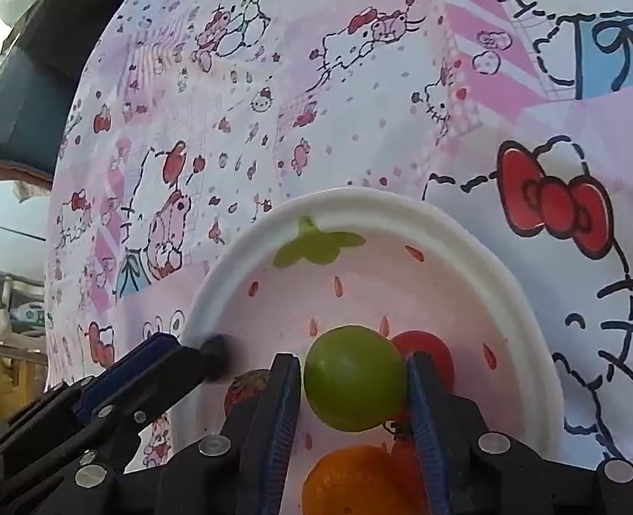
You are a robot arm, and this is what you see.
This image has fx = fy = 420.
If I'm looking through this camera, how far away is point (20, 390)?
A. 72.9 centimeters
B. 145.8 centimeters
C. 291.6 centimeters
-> B. 145.8 centimeters
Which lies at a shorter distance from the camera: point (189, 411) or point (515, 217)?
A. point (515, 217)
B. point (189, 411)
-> A. point (515, 217)
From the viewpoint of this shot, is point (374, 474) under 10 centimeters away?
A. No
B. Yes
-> A. No
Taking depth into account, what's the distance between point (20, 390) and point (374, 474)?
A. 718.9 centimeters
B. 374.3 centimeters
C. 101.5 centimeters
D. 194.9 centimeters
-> D. 194.9 centimeters
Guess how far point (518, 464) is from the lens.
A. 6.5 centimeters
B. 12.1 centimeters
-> A. 6.5 centimeters
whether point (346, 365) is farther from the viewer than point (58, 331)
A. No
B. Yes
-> A. No
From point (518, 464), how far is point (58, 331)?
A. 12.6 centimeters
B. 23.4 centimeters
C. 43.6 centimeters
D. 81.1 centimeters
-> C. 43.6 centimeters
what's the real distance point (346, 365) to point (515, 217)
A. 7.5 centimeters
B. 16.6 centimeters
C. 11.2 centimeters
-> A. 7.5 centimeters
